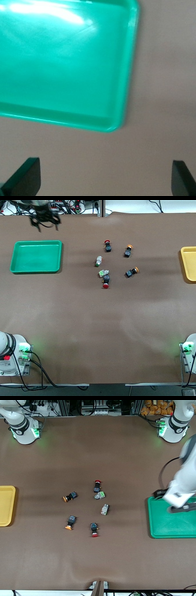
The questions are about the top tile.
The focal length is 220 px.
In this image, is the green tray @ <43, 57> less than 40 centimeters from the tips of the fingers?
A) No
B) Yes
B) Yes
